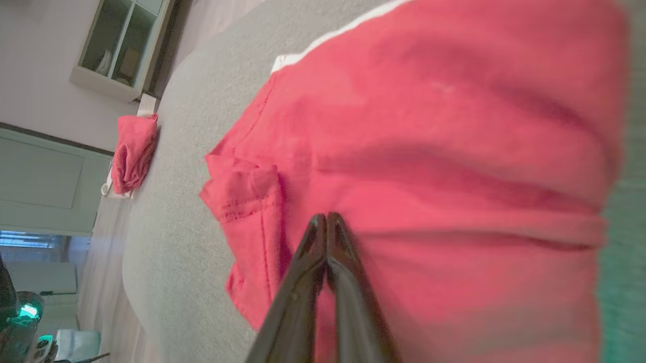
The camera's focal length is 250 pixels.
Depth of the surface at (132,150) from the viewer? (in m)
~0.38 meters
What's the camera's distance to the surface at (144,87)? (in m)
~1.74 meters
For the log: distance between the surface at (144,87) and the surface at (83,101)? (in m)
~0.43 meters
Checking: how far is the surface at (135,86) from my camera right now? (in m)
~1.74 meters
What distance is there between the surface at (74,51) and the surface at (132,150)? (in m)
~2.09 meters
